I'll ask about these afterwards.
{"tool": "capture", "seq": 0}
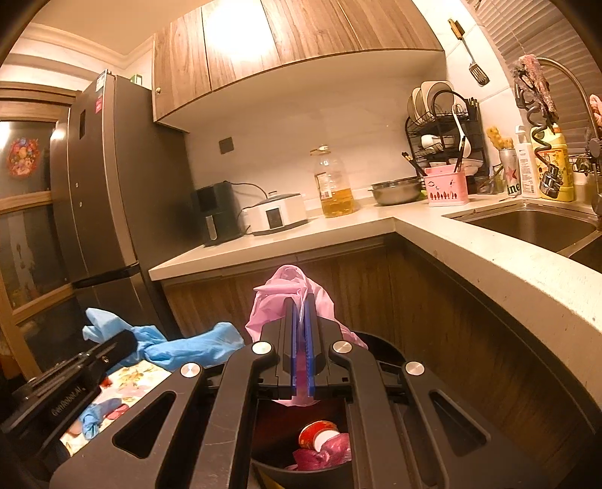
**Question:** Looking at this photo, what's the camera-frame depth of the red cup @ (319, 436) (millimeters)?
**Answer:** 285 mm

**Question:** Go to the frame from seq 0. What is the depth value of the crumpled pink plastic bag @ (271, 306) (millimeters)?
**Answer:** 128 mm

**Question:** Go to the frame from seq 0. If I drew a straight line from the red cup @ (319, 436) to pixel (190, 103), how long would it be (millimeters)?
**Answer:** 1304 mm

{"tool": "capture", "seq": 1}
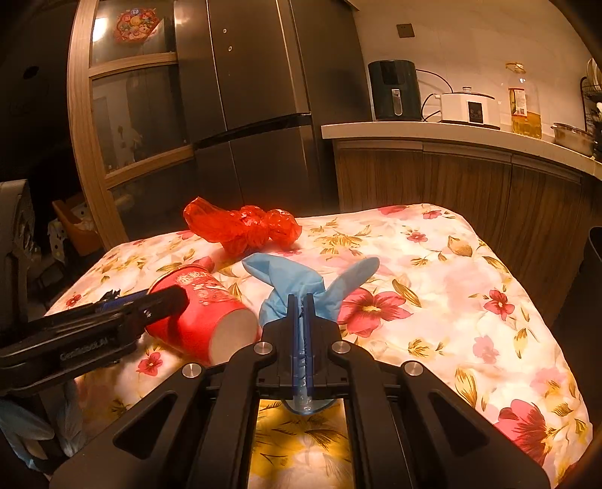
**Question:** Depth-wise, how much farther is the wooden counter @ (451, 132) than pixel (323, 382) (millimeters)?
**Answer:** 423 mm

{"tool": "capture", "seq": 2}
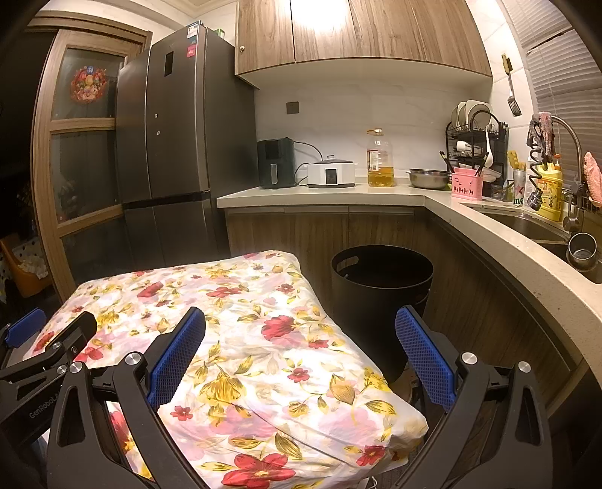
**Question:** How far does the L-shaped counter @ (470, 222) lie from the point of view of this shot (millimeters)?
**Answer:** 451 mm

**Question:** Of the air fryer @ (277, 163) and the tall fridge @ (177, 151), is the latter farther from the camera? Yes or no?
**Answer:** No

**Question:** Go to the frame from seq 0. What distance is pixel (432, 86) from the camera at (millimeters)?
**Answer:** 688 mm

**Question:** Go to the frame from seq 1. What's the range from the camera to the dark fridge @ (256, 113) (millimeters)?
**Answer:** 714 mm

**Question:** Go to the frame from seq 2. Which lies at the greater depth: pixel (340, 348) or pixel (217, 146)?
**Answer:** Pixel (217, 146)

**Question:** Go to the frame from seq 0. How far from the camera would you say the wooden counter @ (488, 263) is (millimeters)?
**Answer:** 209 mm

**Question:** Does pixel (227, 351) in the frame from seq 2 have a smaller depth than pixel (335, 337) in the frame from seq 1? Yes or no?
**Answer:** No

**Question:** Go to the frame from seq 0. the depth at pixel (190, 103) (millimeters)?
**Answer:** 890 mm

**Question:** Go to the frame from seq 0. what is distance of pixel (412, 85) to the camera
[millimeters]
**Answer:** 1028 mm

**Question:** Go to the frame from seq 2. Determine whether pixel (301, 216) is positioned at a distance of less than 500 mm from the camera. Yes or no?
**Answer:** No

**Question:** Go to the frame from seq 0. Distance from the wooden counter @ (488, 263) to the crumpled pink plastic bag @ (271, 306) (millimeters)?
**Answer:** 255 mm

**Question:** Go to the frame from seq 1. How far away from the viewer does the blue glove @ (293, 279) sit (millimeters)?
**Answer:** 137 mm

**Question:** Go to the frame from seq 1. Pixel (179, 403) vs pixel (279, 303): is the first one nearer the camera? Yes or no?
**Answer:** Yes

